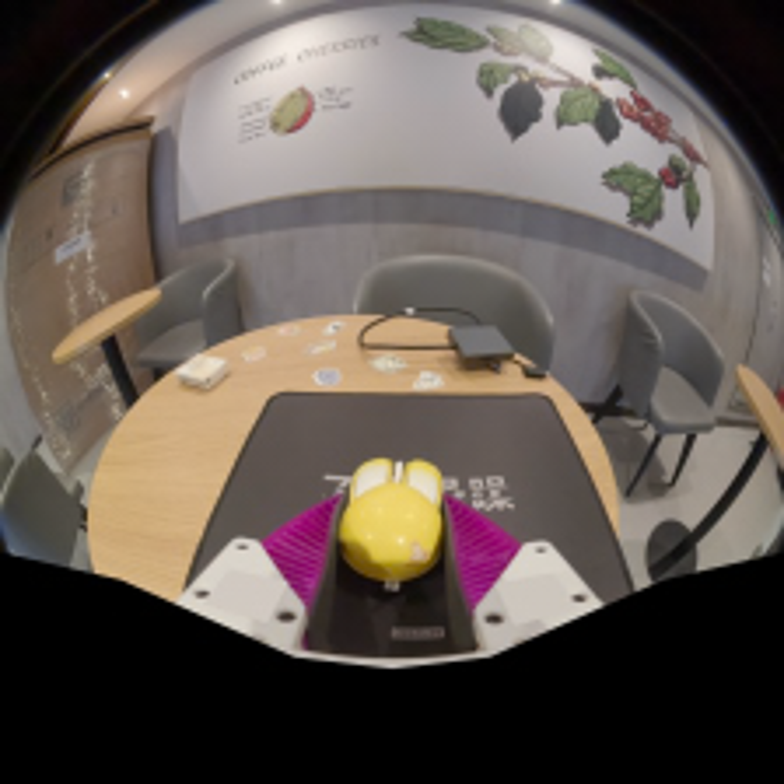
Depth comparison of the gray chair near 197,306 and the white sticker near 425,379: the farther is the gray chair.
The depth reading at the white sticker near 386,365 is 0.374 metres.
